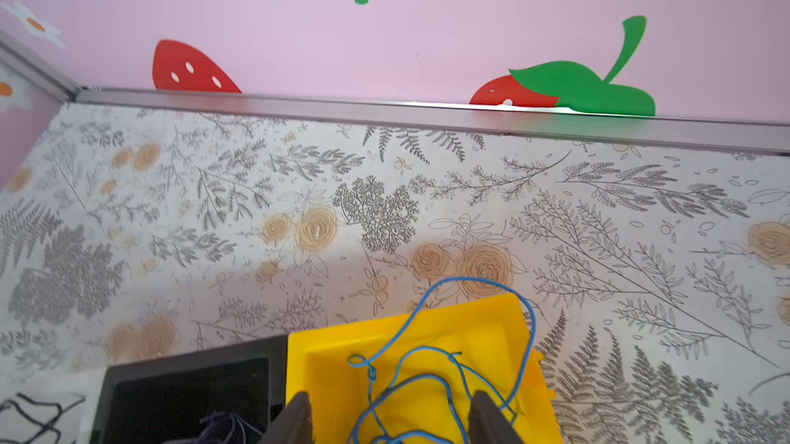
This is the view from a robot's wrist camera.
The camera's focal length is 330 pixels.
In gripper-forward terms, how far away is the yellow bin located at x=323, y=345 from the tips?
About 6.3 centimetres.
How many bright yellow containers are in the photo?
One
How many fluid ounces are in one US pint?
16 fluid ounces
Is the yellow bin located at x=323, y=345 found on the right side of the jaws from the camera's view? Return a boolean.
False
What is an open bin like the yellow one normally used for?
It is used for holding and sorting small items.
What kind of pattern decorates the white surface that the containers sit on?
Flowers and leafy plants
